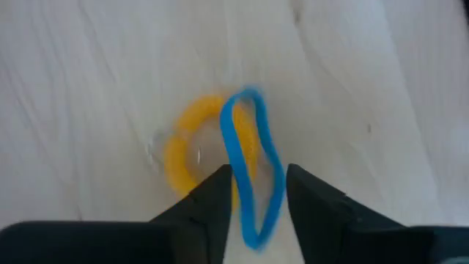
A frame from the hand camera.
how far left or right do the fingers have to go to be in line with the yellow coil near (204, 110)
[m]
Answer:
left 0.026
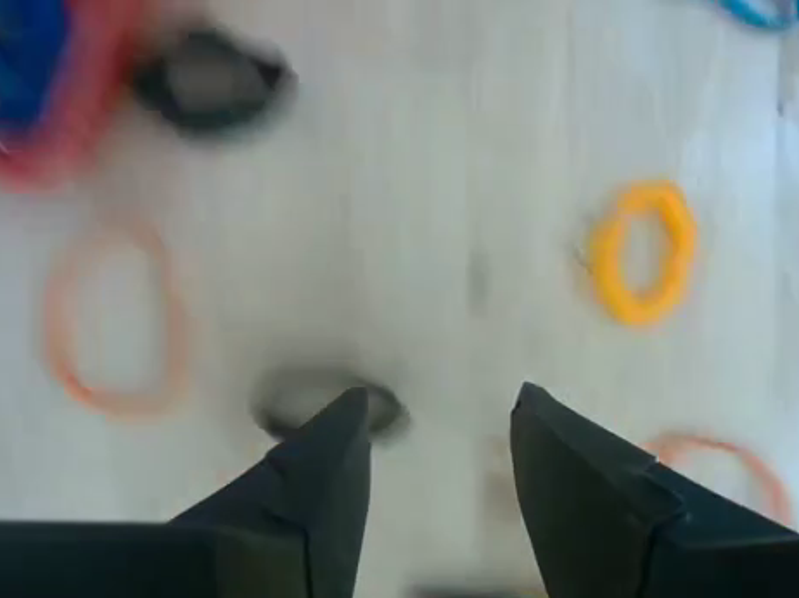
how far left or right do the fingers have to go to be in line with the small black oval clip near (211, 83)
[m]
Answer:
left 0.069
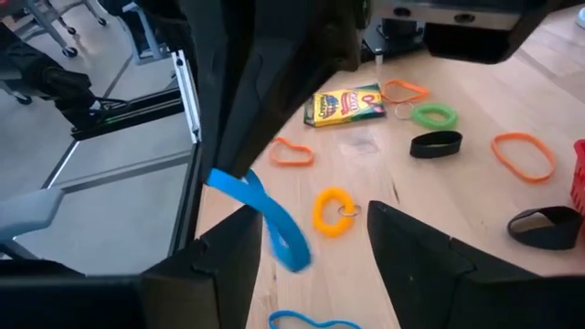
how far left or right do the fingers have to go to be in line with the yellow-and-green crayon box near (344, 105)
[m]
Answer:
right 0.065
